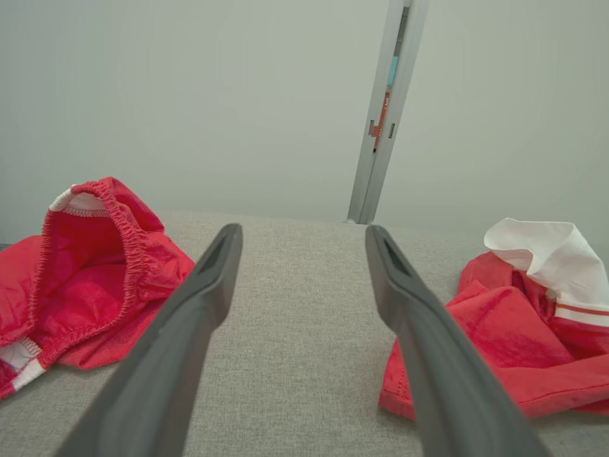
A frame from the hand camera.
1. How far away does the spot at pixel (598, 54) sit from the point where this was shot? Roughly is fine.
~0.70 m
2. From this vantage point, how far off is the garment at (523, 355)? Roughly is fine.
~0.26 m
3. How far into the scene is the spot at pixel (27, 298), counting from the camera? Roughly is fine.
~0.23 m
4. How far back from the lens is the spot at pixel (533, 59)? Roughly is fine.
~0.70 m
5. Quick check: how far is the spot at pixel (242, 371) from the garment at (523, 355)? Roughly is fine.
~0.23 m
